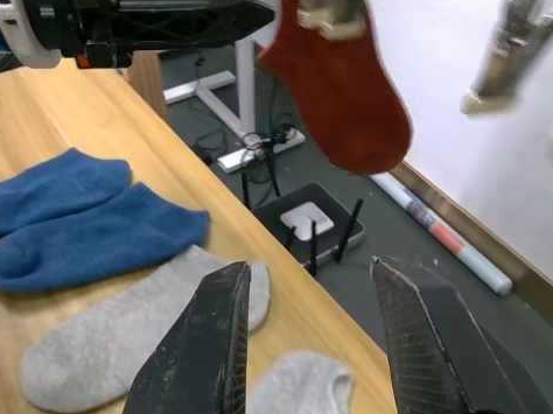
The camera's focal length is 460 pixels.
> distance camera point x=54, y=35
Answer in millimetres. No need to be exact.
217 millimetres.
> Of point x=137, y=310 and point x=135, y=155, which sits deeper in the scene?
Point x=135, y=155.
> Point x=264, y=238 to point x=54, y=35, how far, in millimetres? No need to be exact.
228 millimetres.
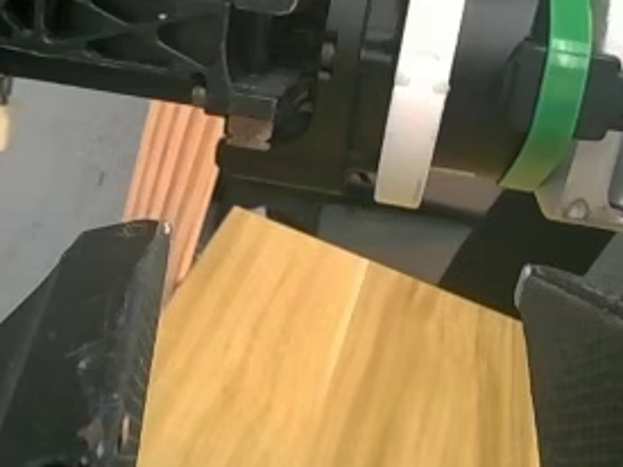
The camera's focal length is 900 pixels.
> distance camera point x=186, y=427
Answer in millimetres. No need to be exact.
463 millimetres.
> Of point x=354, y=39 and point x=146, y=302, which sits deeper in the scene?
Point x=354, y=39.
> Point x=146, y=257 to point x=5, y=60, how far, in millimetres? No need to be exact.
90 millimetres.
